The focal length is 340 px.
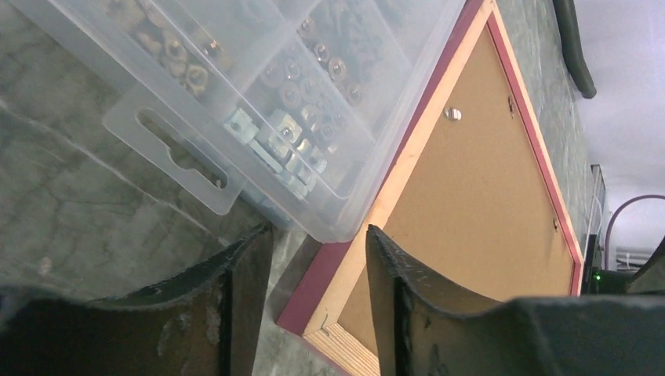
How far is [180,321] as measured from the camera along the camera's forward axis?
0.219 ft

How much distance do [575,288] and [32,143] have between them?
619 millimetres

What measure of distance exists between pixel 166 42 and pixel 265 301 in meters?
0.11

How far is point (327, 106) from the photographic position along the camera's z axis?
0.433 ft

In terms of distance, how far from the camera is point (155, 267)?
122 mm

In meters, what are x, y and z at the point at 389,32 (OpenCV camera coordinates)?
(0.029, -0.078, 0.167)

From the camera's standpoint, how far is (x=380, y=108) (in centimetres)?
15.6

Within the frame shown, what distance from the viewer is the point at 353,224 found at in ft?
0.46

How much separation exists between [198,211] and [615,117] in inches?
32.02

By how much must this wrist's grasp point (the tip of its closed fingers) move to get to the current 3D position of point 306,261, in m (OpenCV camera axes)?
(-0.007, 0.018, 0.021)

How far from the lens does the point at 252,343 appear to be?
128mm

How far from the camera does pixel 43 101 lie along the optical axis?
102mm

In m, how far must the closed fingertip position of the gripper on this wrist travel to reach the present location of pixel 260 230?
0.03

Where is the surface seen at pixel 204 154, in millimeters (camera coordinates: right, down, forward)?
(-51, -14, 135)

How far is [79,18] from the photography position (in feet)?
0.28

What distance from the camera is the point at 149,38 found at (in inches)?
3.73

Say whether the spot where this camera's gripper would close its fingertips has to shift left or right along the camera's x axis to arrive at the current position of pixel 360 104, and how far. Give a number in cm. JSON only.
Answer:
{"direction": "right", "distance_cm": 1.8}

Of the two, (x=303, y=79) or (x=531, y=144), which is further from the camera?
(x=531, y=144)

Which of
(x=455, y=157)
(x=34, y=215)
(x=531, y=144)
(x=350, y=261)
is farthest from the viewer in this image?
(x=531, y=144)

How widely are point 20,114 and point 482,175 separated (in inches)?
11.95

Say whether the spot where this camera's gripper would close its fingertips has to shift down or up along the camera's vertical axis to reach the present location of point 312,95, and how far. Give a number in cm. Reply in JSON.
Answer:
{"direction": "up", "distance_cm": 5.3}

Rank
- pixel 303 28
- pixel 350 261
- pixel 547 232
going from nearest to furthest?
pixel 303 28, pixel 350 261, pixel 547 232

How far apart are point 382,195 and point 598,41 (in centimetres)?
64.9

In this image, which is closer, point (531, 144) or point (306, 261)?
point (306, 261)

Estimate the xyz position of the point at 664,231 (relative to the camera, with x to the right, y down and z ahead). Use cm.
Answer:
(76.8, 9.5, 77.3)

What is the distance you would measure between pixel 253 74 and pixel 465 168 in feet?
0.70
